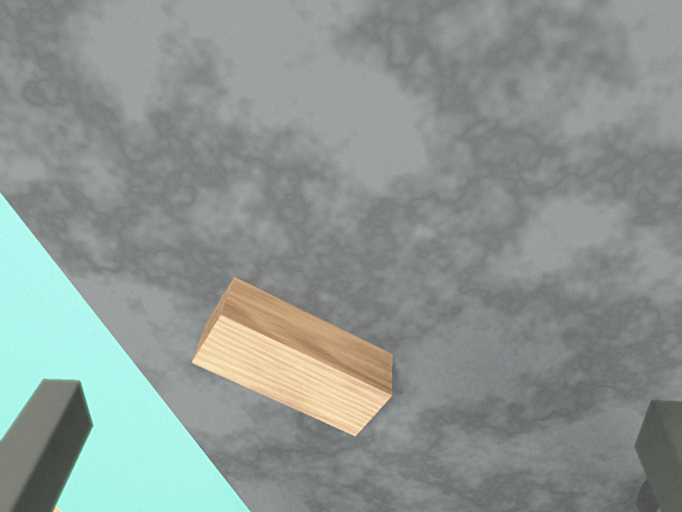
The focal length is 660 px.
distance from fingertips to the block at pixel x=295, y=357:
13.6 cm
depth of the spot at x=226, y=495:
35.6 cm
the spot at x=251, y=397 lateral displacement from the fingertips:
5.2 cm to the left
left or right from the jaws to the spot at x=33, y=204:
left
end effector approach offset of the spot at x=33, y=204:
13.2 cm
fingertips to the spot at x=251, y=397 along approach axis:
13.2 cm
